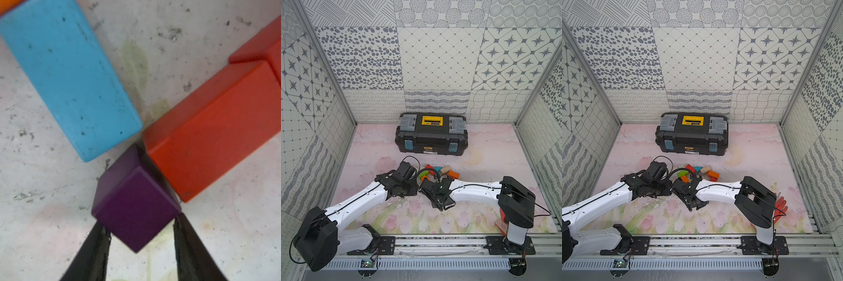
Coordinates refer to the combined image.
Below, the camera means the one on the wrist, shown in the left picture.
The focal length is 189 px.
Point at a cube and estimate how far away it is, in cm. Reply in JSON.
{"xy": [135, 203], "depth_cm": 8.1}
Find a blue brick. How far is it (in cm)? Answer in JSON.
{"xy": [65, 69], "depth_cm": 6.9}
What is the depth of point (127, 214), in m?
0.082
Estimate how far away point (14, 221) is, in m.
0.109
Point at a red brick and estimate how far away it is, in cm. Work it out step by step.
Location: (217, 133)
Opposite edges: (160, 170), (277, 80)
Apparent size = √((277 - 160)² + (170 - 80)²) = 148 px
Real size ≈ 5.9 cm
Depth = focal length × real size / apparent size = 189 × 5.9 / 148 = 7.5 cm
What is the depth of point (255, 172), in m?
0.117
